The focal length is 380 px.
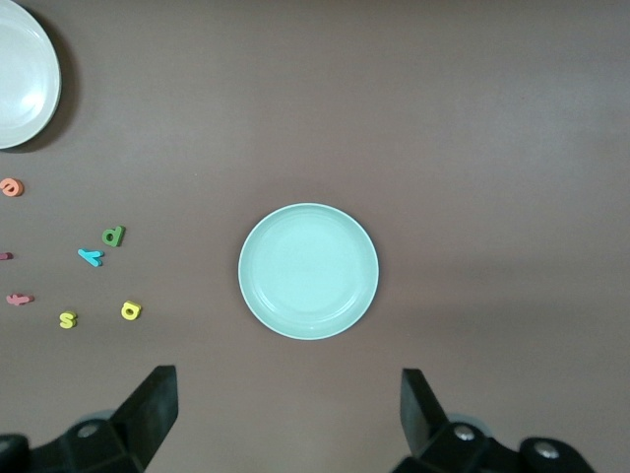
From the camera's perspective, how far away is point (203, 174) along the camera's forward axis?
0.545m

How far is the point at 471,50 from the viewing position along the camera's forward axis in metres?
0.517

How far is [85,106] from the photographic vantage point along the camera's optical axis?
534mm

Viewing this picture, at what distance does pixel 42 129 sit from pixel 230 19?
1.017 feet

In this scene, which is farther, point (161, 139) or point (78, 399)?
point (78, 399)

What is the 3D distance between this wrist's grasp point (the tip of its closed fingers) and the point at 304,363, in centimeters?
44.2

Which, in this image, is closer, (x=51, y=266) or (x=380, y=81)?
(x=380, y=81)

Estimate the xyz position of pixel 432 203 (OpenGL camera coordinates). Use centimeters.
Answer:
(16.6, 5.0, -54.8)

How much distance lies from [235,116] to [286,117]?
0.072 meters

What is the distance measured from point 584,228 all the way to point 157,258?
0.628 meters

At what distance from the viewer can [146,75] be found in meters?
0.526

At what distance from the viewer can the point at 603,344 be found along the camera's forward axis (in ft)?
1.887

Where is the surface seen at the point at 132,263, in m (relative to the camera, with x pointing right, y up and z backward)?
(-0.276, -0.038, -0.566)

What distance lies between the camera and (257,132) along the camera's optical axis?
1.758ft

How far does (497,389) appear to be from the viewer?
58.8 centimetres

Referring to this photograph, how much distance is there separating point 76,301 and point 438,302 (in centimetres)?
54.9

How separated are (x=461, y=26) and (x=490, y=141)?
0.528 feet

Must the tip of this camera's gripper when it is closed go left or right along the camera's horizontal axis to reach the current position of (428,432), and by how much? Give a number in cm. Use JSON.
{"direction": "right", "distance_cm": 4.4}

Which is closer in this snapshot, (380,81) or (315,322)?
(380,81)

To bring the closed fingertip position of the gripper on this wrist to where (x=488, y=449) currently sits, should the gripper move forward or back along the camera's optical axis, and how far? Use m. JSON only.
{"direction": "back", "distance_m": 0.064}

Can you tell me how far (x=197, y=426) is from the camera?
60.4cm

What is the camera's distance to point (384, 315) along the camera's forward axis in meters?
0.573

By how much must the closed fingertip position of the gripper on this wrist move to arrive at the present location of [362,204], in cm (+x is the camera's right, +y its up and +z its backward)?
(7.6, 10.8, -38.5)

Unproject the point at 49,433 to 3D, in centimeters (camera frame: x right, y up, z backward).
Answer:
(-43.3, -31.5, -61.0)

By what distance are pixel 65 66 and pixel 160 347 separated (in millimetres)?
427
